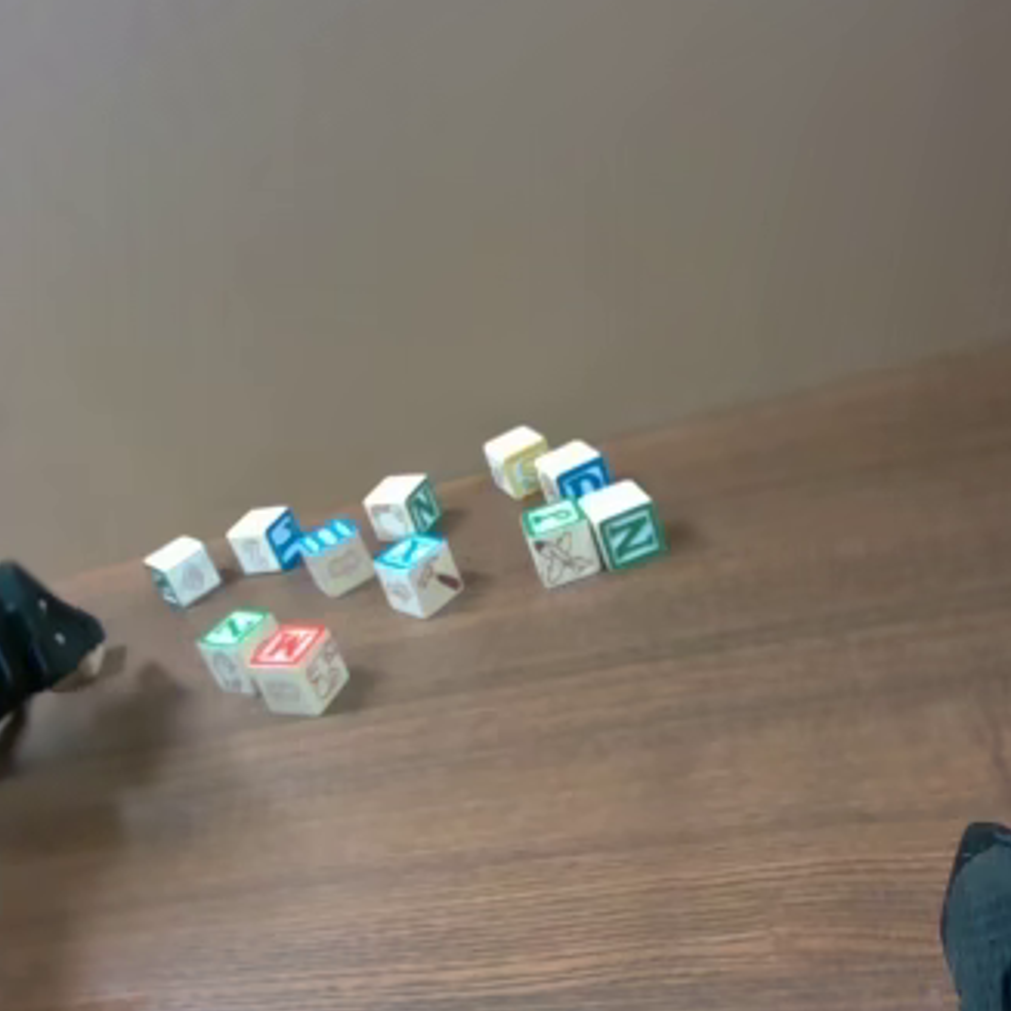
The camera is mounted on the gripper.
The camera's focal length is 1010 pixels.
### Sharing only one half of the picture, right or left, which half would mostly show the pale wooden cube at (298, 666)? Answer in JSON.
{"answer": "left"}

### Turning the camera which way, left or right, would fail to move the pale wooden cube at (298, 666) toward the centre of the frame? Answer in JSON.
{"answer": "right"}

